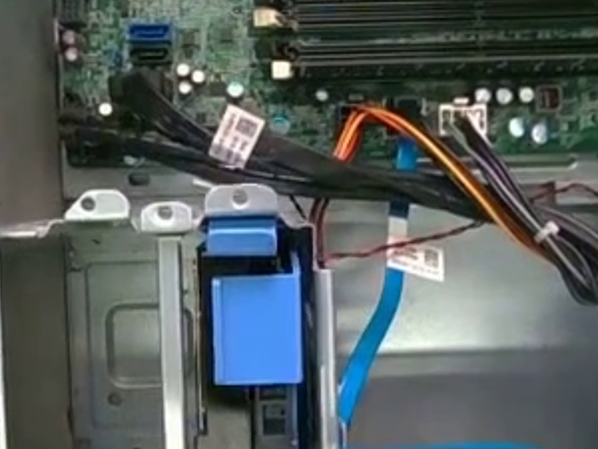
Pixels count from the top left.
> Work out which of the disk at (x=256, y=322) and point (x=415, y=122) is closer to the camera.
The disk at (x=256, y=322)
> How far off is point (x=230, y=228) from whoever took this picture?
Approx. 7.3 in
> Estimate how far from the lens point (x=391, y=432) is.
Approx. 13.9 in
